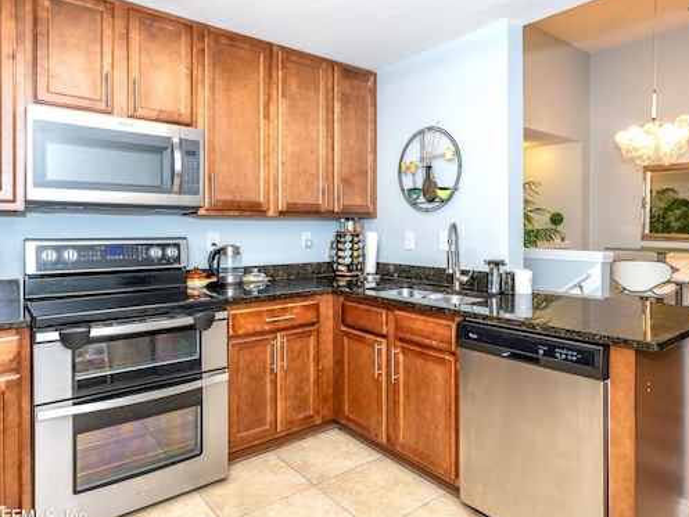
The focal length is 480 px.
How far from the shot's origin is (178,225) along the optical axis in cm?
309

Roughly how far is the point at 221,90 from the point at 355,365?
5.87 ft

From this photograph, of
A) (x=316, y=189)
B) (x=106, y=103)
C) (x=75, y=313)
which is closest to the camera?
(x=75, y=313)

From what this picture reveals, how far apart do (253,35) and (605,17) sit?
12.7 ft

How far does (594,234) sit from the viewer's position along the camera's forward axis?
19.5 ft

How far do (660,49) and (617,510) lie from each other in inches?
218

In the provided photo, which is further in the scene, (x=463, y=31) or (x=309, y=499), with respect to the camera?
(x=463, y=31)

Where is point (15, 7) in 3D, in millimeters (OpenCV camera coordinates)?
(-1490, -1145, 2285)

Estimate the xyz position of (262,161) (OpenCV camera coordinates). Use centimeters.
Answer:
(-51, -61, 305)

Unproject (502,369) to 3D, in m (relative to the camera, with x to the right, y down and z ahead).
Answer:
(0.64, 0.45, 1.94)

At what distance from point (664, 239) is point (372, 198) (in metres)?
3.89

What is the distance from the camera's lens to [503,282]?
263 cm

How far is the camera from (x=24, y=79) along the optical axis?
7.60 ft

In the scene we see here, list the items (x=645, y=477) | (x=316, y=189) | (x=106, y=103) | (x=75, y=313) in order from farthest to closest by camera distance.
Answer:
(x=316, y=189) → (x=106, y=103) → (x=75, y=313) → (x=645, y=477)

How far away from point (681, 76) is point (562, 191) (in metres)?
1.76

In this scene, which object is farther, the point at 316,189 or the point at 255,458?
the point at 316,189

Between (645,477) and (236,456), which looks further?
(236,456)

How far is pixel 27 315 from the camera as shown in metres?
2.09

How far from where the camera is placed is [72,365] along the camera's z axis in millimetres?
2092

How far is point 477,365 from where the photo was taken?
204 centimetres

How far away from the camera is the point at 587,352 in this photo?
5.40 ft

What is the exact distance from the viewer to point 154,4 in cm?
257

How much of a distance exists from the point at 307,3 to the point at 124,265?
1.72 metres
